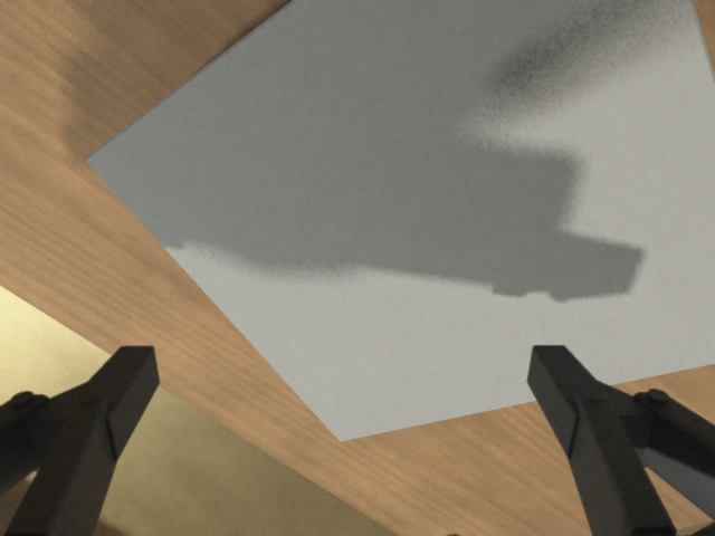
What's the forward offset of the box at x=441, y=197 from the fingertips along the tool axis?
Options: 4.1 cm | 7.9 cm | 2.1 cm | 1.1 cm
4.1 cm
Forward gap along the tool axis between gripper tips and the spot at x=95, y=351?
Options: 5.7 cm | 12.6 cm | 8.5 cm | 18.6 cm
18.6 cm
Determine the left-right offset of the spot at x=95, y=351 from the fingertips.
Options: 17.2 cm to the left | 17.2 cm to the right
17.2 cm to the left
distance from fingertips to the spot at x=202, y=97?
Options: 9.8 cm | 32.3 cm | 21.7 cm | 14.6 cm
9.8 cm
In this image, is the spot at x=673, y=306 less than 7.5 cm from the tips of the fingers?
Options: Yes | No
No
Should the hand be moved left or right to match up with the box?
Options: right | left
right
